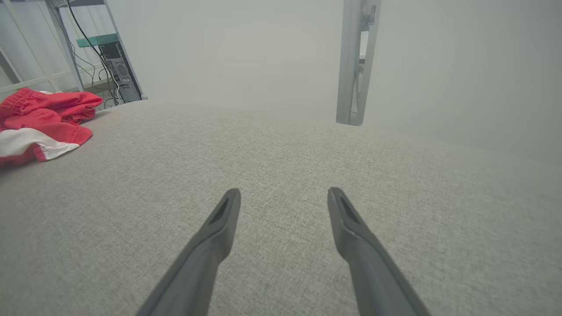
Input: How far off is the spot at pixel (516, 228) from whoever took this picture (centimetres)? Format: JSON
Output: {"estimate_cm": 12.9}
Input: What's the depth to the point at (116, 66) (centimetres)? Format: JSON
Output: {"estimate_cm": 139.8}
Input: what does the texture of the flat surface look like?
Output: it has a fine, speckled, fabric-like texture all over.
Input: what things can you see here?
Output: i can see two gripper fingers, a grey textured surface, a red and white cloth, a metal post, pale panels, and some cables and dark equipment in the back.
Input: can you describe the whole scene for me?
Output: a gripper with two dark fingers is pointed over a wide, mostly empty grey surface. a crumpled red and white cloth sits on the left, and there are pale walls or panels behind with a metal post in the middle. some dark equipment and cables show in the back left corner.
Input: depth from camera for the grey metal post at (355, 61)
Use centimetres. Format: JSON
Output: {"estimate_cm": 49.9}
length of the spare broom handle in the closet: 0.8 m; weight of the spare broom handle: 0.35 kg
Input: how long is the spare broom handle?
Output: 0.8 m
